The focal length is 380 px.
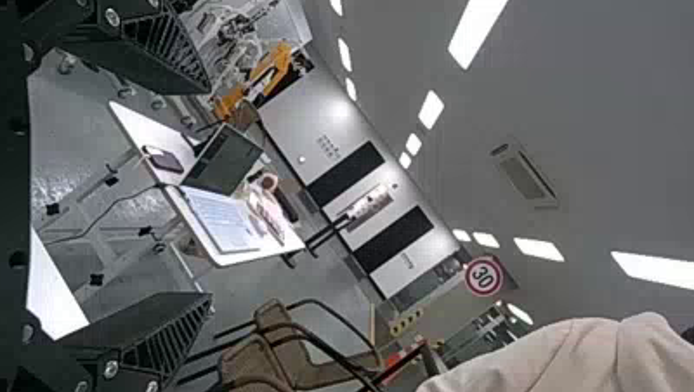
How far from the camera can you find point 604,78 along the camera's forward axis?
228.3 cm

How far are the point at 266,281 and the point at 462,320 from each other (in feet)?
17.616

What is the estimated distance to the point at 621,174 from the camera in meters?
2.707

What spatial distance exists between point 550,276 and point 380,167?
412.0cm

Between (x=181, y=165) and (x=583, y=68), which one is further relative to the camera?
(x=583, y=68)

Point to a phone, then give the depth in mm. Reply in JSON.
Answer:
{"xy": [163, 158], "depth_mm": 1142}

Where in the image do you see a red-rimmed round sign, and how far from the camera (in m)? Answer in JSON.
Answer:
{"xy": [483, 276], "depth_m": 4.602}

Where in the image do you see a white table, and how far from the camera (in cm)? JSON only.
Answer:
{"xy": [262, 252], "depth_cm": 142.1}

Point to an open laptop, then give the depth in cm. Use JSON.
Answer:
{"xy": [224, 158], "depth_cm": 122.6}

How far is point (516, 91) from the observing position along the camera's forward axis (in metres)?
3.221

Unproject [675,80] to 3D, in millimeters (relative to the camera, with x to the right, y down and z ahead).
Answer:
(1679, -591, 1907)

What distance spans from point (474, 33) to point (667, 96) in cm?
145.6

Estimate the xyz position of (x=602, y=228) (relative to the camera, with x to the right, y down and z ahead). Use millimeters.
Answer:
(2330, 292, 3416)

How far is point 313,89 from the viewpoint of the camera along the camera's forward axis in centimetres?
798.0

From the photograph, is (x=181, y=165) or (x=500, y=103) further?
(x=500, y=103)

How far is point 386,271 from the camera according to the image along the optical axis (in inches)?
355.26

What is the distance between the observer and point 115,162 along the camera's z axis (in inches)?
46.25

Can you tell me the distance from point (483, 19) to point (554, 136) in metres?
1.140

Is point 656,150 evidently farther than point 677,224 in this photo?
No

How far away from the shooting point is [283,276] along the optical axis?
13.499 feet

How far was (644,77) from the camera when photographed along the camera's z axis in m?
2.045
